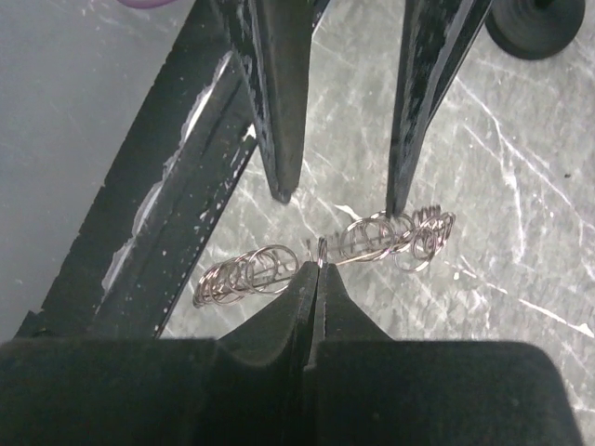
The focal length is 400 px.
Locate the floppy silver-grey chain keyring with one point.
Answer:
[370, 237]

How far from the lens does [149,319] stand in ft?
1.422

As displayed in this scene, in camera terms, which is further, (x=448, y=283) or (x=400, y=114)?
(x=448, y=283)

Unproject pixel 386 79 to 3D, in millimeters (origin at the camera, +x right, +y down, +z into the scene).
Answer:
(95, -154, 424)

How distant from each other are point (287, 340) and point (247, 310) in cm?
36.6

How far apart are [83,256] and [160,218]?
8.6cm

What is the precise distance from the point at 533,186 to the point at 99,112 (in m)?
0.466

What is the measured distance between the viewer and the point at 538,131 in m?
0.421

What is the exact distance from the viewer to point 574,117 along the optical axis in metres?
0.420

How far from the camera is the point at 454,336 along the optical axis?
0.429 meters

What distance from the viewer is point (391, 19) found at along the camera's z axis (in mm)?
422

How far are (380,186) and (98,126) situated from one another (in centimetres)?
29.7

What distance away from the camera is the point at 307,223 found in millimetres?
429

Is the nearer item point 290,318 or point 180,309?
point 290,318

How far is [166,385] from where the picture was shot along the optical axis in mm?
32

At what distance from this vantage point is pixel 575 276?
1.392ft

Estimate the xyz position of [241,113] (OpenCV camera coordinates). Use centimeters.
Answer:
(-5.8, -11.4, 42.7)
